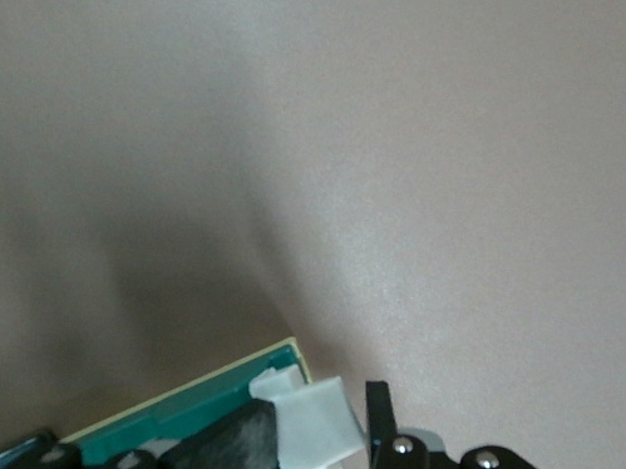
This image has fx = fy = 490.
true distance the point at (351, 384) to the point at (306, 350) (cm) = 2.4
sensor-to-point at (546, 399) distance (cm) = 20.5
viewer distance to the point at (221, 366) (cm) = 19.9
the point at (371, 174) distance from viewpoint (cm) = 20.7
the point at (306, 350)/the point at (281, 457) farther from lens = point at (306, 350)
distance from camera to the point at (119, 322) (cm) = 19.8
camera depth of the point at (351, 384) (cm) = 20.2
